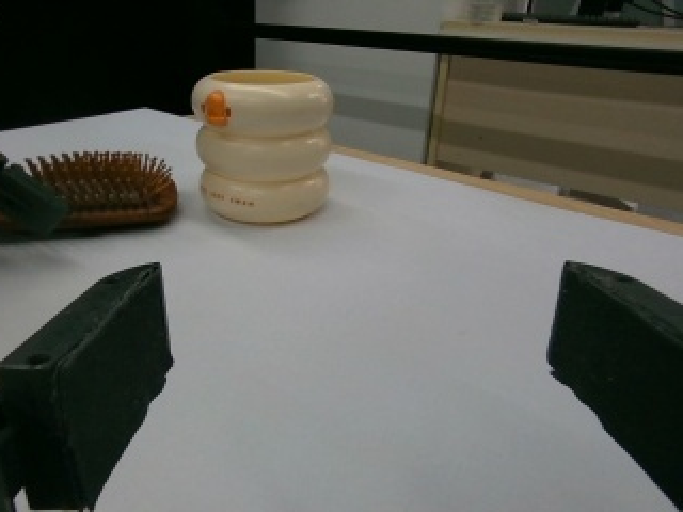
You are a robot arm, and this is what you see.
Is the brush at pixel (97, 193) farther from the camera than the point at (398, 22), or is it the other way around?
point at (398, 22)
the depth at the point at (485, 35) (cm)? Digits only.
127.9
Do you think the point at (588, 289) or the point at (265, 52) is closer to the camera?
point at (588, 289)
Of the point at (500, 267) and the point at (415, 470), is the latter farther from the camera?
No
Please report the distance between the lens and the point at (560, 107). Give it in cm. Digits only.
130.4
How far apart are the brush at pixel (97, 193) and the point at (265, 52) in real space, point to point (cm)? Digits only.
155.4
